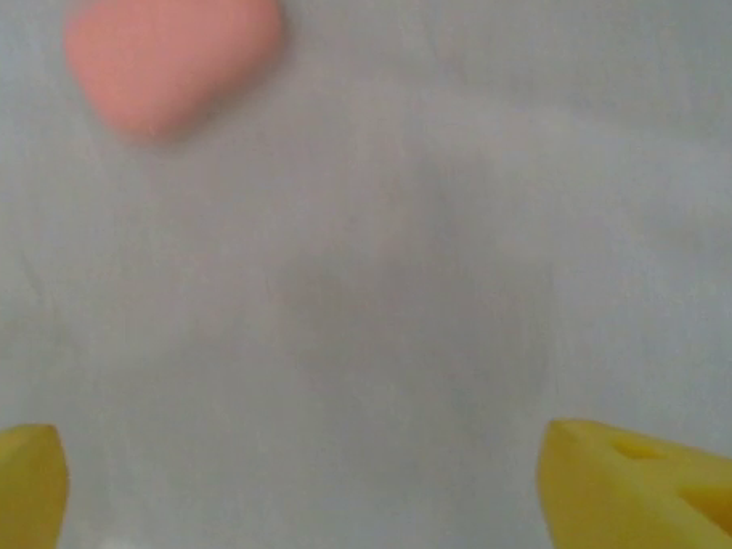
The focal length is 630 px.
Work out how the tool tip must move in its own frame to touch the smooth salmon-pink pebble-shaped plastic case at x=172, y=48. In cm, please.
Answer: Left by 3.4 cm, up by 3.8 cm, forward by 10.4 cm
